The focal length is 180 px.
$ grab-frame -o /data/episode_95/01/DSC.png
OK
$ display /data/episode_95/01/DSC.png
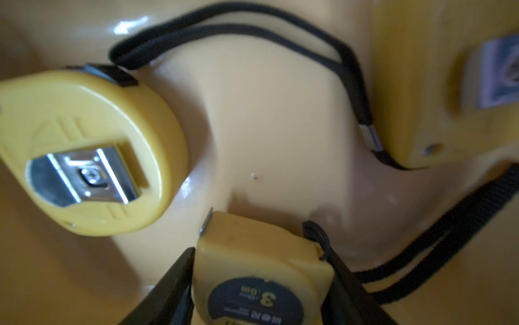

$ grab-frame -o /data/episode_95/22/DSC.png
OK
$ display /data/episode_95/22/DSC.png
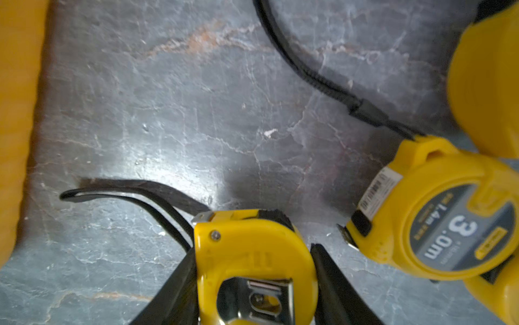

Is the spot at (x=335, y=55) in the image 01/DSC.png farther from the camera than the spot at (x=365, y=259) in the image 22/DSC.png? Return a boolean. false
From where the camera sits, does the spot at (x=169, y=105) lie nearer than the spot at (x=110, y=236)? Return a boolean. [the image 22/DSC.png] true
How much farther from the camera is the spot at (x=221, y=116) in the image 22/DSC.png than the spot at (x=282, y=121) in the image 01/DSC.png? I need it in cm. 2.4 centimeters
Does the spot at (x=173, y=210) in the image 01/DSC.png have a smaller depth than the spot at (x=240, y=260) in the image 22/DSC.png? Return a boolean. false
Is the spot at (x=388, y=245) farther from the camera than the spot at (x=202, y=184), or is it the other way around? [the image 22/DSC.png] the spot at (x=202, y=184)
